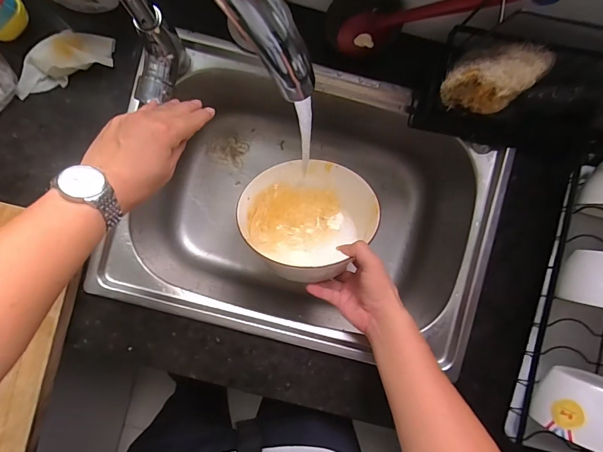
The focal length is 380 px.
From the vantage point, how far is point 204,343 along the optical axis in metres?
0.51

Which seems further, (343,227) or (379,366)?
(343,227)

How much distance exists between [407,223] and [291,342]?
0.31m

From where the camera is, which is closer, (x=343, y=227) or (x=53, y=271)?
(x=53, y=271)

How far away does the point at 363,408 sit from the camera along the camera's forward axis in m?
0.53

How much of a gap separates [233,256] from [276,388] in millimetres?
261

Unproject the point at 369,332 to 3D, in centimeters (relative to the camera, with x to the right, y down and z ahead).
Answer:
(8.4, 13.4, 47.7)

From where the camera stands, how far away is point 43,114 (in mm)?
495

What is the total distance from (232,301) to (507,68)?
1.416ft

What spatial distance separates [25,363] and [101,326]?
9.7cm

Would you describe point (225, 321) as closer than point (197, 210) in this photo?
Yes

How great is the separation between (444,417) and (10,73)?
666mm

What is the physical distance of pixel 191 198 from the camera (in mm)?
675

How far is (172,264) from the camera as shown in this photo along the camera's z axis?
590 millimetres

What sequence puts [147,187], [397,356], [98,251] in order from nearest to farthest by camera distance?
[147,187], [397,356], [98,251]

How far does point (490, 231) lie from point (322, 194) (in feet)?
0.83

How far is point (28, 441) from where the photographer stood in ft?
1.53

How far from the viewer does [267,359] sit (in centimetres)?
52.0

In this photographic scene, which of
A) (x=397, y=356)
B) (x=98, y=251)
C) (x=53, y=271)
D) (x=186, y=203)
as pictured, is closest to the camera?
(x=53, y=271)

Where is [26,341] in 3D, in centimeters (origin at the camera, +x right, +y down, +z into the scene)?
(-20.0, 8.3, 26.3)

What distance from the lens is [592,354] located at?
1.668ft

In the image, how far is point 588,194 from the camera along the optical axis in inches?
17.60

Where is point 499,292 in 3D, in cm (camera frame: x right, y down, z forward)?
(28.2, 9.6, 55.2)
